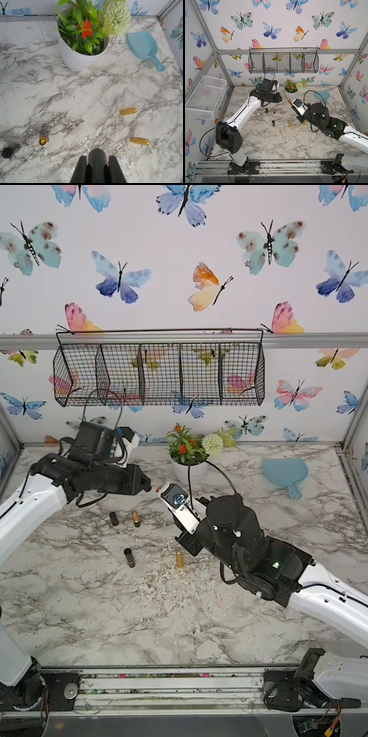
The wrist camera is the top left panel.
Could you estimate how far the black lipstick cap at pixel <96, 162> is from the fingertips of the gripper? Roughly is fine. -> About 10 mm
